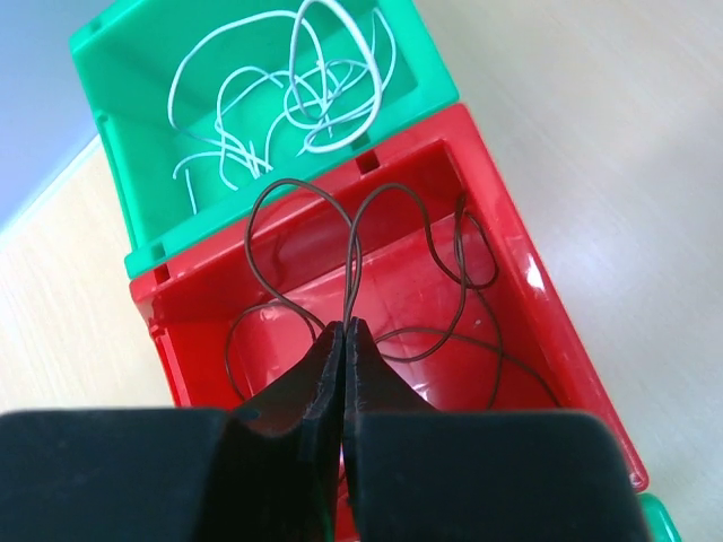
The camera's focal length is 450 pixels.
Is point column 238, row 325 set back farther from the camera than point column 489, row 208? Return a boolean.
true
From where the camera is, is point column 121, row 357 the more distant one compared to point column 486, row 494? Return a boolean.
true
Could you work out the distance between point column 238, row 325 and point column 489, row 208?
~15.7 cm
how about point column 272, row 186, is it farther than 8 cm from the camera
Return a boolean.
true
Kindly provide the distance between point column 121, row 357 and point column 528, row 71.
I'd say 27.4 cm.
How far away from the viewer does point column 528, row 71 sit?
That's 20.7 cm.
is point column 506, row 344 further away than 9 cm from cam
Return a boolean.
true
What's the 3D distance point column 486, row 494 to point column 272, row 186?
I get 13.6 cm.
